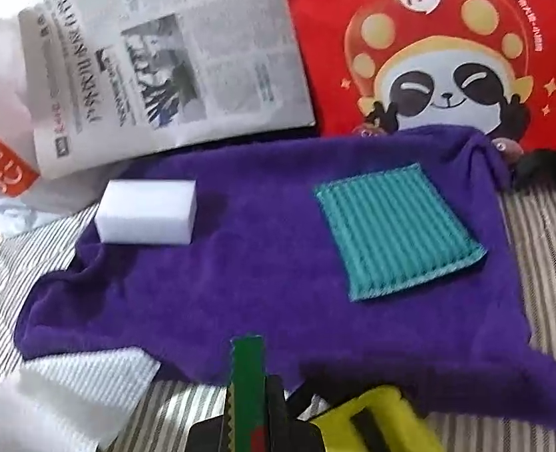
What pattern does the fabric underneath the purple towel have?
Striped
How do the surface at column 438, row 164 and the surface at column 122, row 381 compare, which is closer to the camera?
the surface at column 122, row 381
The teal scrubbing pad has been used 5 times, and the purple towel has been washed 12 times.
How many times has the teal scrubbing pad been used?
The teal scrubbing pad has been used 5 times.
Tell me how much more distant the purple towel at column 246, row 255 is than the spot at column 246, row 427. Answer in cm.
24.3 cm
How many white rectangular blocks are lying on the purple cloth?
Just one
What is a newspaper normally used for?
Reading the news
